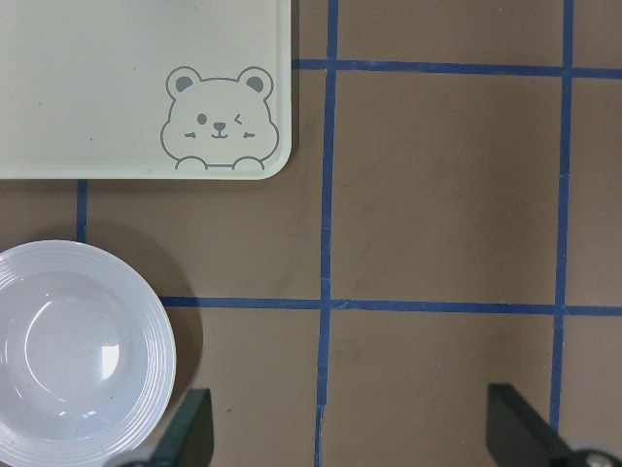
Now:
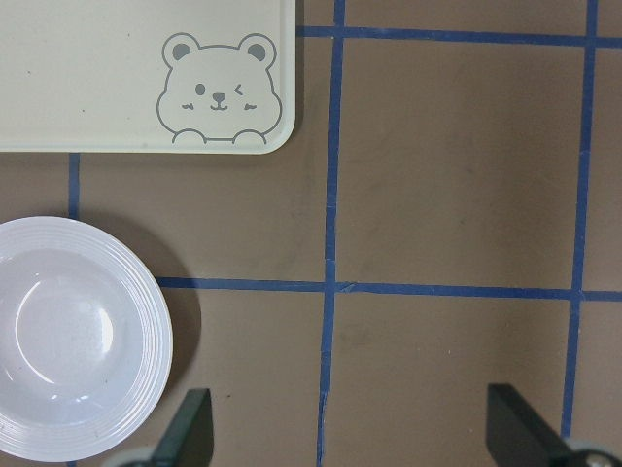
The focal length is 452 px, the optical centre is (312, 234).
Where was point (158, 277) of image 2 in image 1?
[163, 297]
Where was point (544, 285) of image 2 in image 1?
[529, 301]
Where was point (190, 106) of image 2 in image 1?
[193, 135]
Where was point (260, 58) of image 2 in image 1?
[258, 90]
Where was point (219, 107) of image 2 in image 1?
[219, 135]
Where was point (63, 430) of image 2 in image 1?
[70, 445]
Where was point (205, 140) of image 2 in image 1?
[206, 166]
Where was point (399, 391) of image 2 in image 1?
[393, 404]
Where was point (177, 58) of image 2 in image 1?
[180, 90]
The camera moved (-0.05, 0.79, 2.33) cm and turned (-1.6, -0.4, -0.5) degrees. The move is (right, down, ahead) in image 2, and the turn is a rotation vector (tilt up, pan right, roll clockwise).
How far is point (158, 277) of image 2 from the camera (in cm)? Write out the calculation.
In image 1: (163, 297)
Lens distortion: small
With the camera's turn undone = (163, 297) rotated by (1.6, 0.4, 0.5) degrees = (167, 283)
Disparity in x = 167 − 158 = 9 px, too small to triangulate
Depth by eye ≈ 42.9 cm
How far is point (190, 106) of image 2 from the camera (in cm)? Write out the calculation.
In image 1: (193, 135)
Lens distortion: small
With the camera's turn undone = (193, 135) rotated by (1.6, 0.4, 0.5) degrees = (197, 121)
Disparity in y = 121 − 106 = 15 px
Pixels from centre = 121 − 234 = -113 px
Depth = (focal length × move down − pixels from centre × move ahead) / disparity = (452 × 0.79 − (-113) × 2.33) / 15 = (357.08 − (-263.29)) / 15 = 620.37 / 15 = 41.4 cm
